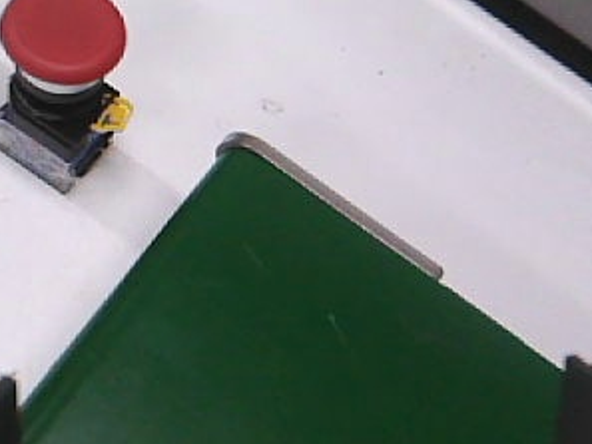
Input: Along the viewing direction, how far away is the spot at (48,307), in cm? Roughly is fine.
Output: 34
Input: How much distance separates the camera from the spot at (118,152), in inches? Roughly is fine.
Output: 15
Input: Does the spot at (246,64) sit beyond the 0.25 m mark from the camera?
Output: Yes
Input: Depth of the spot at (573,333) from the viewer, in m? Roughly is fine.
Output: 0.40
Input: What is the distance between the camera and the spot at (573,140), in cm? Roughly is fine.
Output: 44
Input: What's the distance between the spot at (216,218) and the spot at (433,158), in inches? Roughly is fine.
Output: 6
